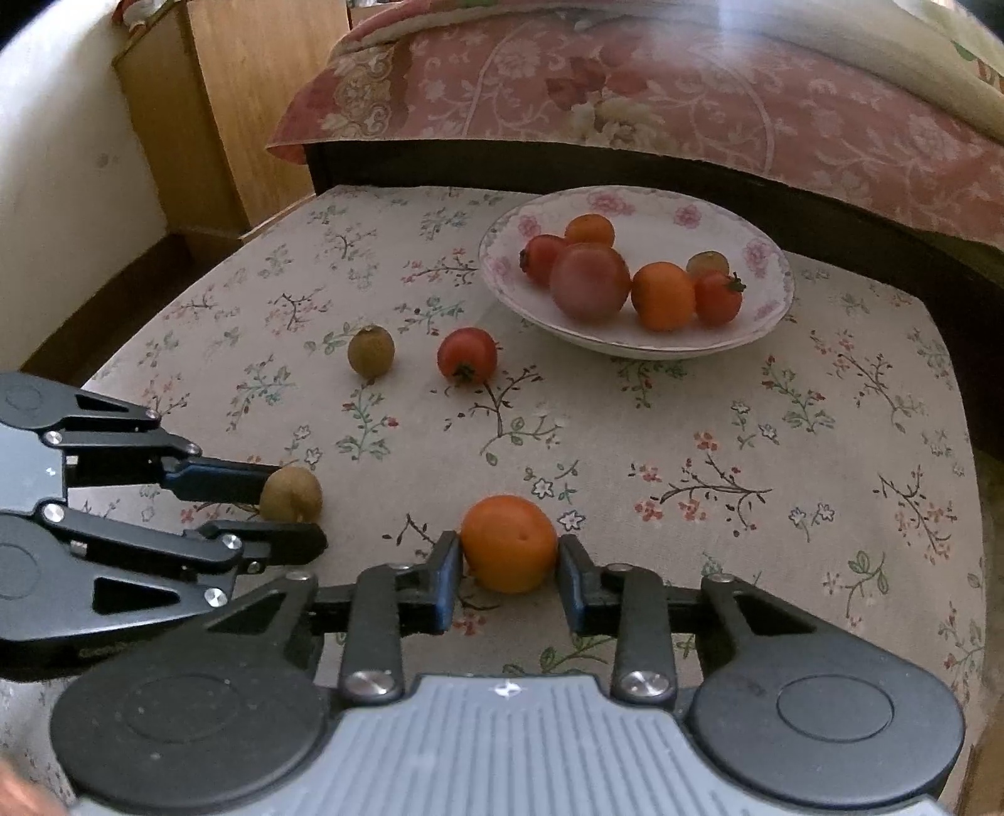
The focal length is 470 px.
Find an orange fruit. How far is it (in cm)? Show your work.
Position in the image: (507, 536)
Edges: (508, 494), (508, 592)
Size in the image = 592 - 494 = 98 px
Real size: about 3.0 cm
Depth = focal length * real size / size in the image = 470 * 3.0 / 98 = 14.4 cm
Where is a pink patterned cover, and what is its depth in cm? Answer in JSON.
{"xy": [782, 112], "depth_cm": 22.0}
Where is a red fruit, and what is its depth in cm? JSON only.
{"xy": [538, 259], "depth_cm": 24.8}
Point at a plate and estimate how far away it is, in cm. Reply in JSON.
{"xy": [657, 225], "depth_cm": 29.0}
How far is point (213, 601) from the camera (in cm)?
10.6
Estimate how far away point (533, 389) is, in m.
0.226
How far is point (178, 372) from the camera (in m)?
0.262
